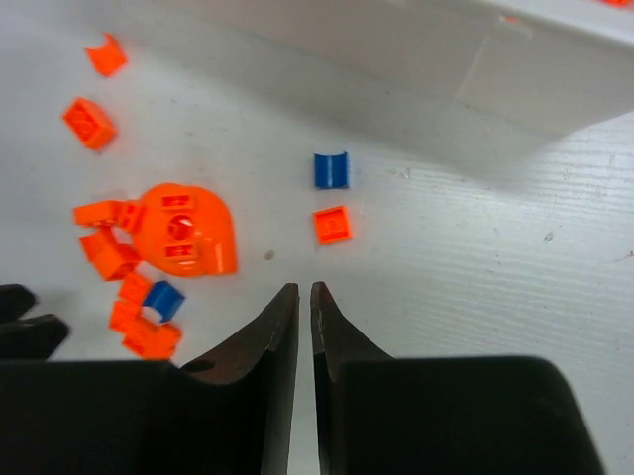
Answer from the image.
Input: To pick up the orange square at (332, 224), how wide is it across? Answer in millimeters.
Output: ~17 mm
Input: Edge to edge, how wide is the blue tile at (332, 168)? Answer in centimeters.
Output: ~1.6 cm
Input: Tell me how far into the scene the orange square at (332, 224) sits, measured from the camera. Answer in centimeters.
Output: ~18.8 cm
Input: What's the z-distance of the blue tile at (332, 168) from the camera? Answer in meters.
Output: ~0.186 m
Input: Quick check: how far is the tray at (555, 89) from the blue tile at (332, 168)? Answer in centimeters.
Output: ~9.5 cm
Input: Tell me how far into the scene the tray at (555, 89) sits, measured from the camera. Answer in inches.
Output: ~4.8 in
